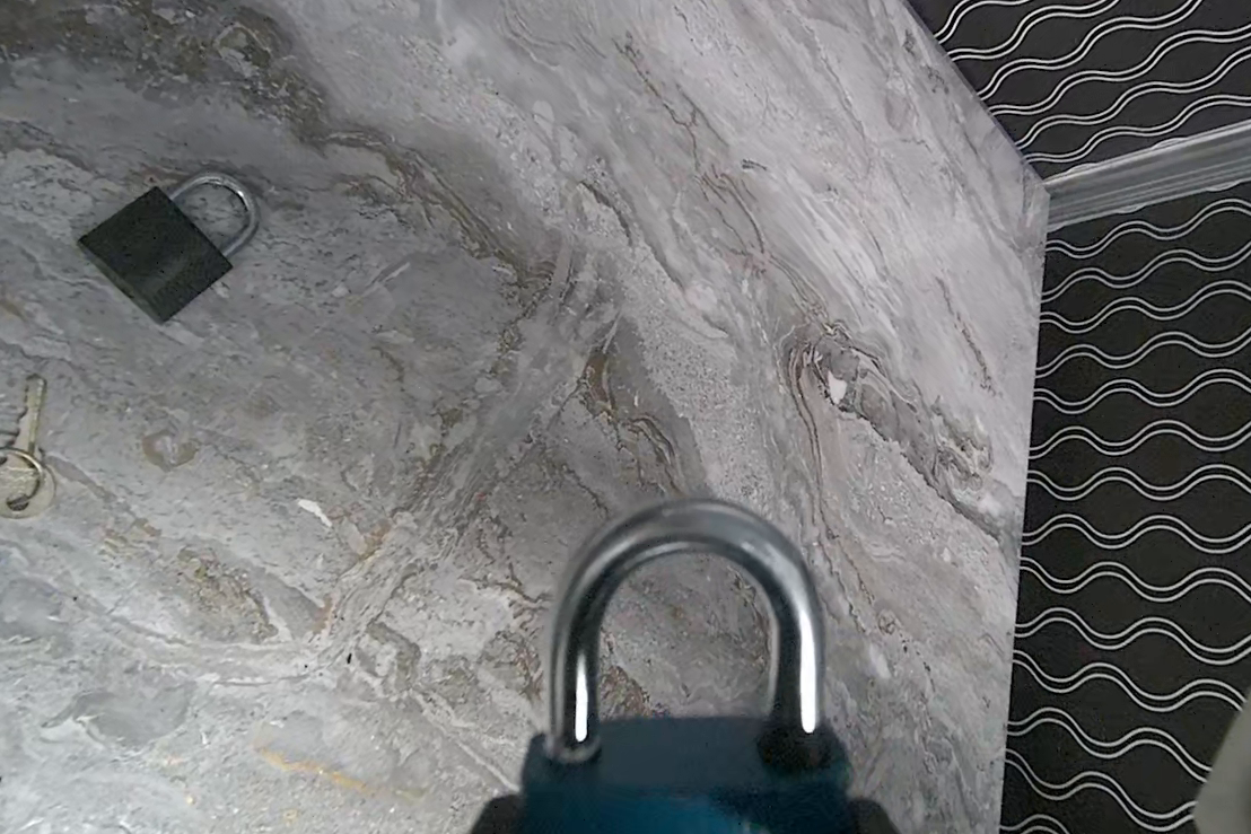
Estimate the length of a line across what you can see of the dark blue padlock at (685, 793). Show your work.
Real span ~ 3.5 cm
Edges: (524, 793), (846, 793)
Apparent span = 846 - 524 = 322 px
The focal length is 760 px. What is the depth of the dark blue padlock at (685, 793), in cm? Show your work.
Distance = focal length * real span / apparent span = 760 * 3.5 / 322 = 8.3 cm
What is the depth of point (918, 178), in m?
0.596
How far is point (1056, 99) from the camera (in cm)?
70.6
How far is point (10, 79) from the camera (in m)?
0.230
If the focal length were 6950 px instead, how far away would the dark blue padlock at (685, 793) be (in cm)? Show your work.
Distance = focal length * real span / apparent span = 6950 * 3.5 / 322 = 75.5 cm
